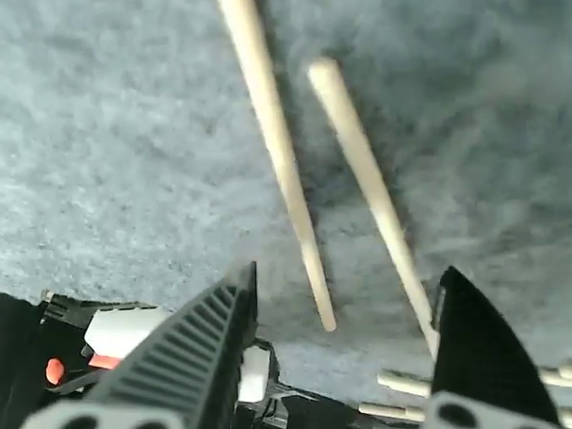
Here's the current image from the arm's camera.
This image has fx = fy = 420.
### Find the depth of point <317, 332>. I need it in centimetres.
19.7 centimetres.

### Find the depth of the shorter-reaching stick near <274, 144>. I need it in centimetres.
10.7 centimetres.

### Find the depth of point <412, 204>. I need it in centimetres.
11.7 centimetres.

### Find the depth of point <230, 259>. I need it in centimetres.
16.1 centimetres.

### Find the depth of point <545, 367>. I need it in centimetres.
17.9 centimetres.

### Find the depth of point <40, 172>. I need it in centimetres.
13.9 centimetres.

